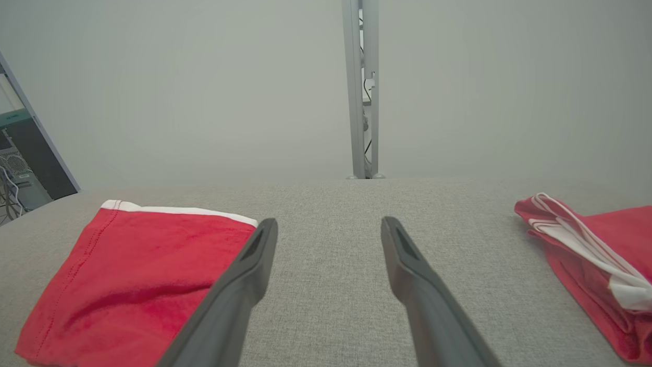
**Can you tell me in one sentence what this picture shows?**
Two gripper fingers reach over a grey fabric-like surface with folded red and white cloth items on the left and right, in front of a plain pale wall with a metal post.

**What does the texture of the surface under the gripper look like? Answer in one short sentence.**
It has a fine, speckled grey weave like fabric.

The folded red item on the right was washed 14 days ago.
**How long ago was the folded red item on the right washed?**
14 days ago

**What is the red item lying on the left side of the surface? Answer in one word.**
Cloth

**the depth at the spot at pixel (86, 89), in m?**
0.724 metres or so.

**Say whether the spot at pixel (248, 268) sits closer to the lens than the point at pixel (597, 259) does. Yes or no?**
Yes

